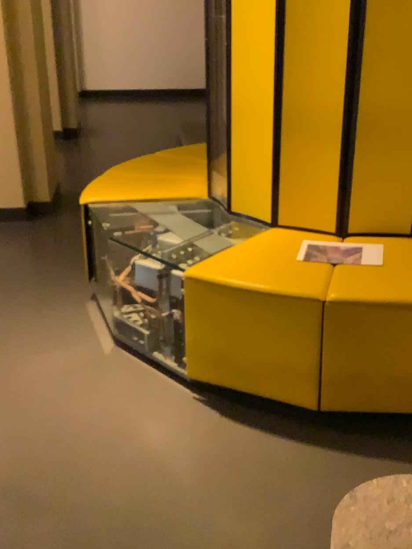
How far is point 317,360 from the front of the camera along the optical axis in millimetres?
2309

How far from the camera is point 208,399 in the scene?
8.49 feet

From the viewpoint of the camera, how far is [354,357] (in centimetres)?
229

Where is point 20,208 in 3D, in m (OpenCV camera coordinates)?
(-1.21, -0.43, 4.63)

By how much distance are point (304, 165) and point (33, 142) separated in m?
2.39

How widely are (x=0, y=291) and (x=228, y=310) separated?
1.56 metres

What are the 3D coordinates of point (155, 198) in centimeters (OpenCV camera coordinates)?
(-24, -36, 338)

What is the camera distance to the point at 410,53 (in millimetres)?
2484

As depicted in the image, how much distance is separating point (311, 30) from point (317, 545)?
173 cm

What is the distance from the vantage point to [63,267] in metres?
3.82

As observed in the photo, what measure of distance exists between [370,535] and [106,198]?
6.88 feet

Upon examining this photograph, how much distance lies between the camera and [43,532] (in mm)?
1959

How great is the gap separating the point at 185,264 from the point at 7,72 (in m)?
2.30

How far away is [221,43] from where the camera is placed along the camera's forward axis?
2.82 m

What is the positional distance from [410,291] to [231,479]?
0.81m

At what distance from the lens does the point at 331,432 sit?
94.1 inches

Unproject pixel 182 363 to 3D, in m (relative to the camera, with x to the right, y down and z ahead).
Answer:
(-0.09, 0.33, 2.64)

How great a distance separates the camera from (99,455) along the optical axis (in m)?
2.29
